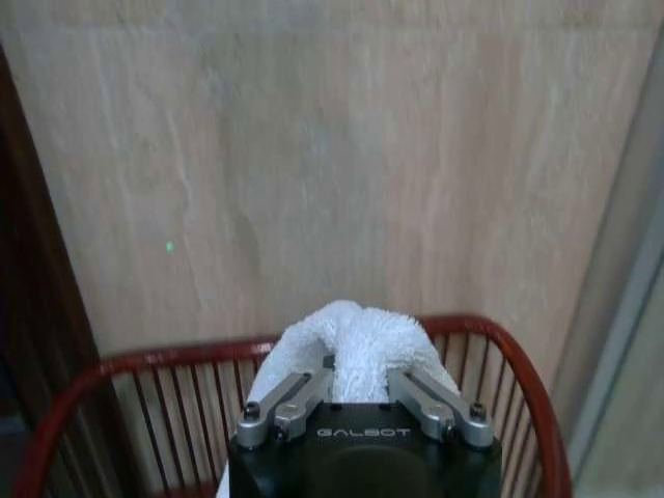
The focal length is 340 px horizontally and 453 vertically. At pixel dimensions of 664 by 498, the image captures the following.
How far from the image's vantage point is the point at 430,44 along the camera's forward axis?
0.253 meters

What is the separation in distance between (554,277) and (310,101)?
0.913 ft

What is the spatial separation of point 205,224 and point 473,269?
247 millimetres

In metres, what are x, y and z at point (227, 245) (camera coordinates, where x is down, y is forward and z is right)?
(-0.003, 0.288, -0.092)

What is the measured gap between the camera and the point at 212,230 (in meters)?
0.283

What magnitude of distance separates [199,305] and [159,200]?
7.8 cm

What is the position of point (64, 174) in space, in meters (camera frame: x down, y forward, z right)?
(-0.043, 0.255, -0.206)

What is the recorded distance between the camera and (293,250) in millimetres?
297

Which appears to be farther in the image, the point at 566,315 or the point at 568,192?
the point at 566,315

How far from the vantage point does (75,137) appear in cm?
24.7

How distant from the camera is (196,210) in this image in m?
0.275

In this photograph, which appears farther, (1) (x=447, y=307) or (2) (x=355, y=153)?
(1) (x=447, y=307)

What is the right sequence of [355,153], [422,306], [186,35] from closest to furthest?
[186,35], [355,153], [422,306]

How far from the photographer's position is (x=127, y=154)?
0.834 ft

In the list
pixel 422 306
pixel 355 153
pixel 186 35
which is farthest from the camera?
pixel 422 306

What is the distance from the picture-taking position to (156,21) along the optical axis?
228mm

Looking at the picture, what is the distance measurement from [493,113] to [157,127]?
26.5 centimetres

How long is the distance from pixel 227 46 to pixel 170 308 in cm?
17.7

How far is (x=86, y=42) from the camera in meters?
0.227

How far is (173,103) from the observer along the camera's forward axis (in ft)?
0.808

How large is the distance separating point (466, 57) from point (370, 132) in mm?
84

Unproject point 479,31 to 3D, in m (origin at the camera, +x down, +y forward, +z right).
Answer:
(-0.124, 0.254, 0.109)
